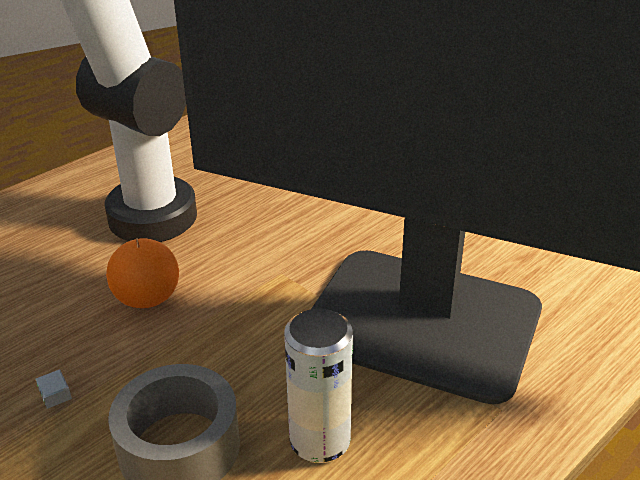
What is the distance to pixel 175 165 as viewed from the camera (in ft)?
3.538

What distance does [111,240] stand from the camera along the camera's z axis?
0.939 metres

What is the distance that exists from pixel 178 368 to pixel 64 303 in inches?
8.44

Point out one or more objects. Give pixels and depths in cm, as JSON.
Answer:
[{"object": "monitor", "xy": [431, 152], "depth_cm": 69.5}, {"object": "can", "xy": [319, 384], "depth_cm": 61.2}]

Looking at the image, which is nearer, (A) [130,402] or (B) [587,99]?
(B) [587,99]

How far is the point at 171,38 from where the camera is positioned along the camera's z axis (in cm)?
364.5

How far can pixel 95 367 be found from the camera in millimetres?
769

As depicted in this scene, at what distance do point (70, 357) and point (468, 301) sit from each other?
16.04 inches

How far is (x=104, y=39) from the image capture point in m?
0.788

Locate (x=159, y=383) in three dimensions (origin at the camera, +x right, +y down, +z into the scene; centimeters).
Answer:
(-14.0, 12.5, 69.1)

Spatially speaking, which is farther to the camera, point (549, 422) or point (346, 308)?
point (346, 308)

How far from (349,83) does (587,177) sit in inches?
8.49

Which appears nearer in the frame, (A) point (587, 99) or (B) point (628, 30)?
(B) point (628, 30)

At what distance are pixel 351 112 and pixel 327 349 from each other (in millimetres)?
226

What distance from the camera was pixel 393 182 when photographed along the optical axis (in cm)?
72.9

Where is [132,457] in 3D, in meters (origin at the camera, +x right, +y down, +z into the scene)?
(-0.149, 0.172, 0.627)

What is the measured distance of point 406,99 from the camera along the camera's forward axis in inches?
26.61

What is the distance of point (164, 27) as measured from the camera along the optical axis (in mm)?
3754
